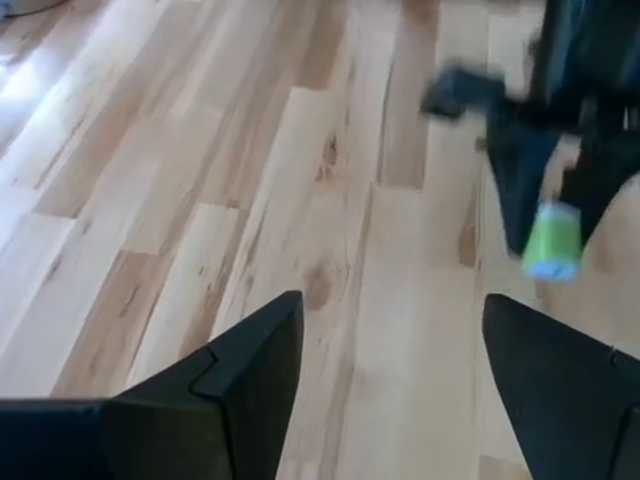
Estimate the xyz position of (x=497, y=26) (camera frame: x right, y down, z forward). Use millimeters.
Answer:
(197, -239, 469)

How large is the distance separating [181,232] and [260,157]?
9.3 centimetres

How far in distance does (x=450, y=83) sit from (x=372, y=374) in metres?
0.18

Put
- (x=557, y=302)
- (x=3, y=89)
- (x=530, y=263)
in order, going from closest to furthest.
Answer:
(x=530, y=263) < (x=557, y=302) < (x=3, y=89)

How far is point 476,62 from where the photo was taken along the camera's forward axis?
43.8 centimetres

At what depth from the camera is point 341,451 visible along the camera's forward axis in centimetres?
26.0

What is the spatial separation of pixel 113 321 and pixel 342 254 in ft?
0.55

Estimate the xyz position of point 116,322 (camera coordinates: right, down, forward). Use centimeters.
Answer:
(-14.0, 5.7, 30.9)

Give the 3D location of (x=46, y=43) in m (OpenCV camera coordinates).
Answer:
(-0.280, -0.201, 0.465)

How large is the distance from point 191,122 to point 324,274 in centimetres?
19.6

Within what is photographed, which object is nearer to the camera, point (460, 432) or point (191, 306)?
point (460, 432)

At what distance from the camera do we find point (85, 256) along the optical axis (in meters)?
0.34

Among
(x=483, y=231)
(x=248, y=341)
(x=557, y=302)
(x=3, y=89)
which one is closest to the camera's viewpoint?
(x=248, y=341)

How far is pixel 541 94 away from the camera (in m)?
0.25

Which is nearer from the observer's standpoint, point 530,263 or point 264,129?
point 530,263

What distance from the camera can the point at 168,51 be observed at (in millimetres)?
455

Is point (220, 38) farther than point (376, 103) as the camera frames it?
Yes

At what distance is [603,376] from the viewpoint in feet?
0.20

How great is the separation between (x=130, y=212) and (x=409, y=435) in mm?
266

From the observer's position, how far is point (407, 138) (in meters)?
0.39

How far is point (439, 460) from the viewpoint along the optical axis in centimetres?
25.4

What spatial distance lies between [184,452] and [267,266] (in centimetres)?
27.8

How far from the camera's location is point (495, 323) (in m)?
0.10
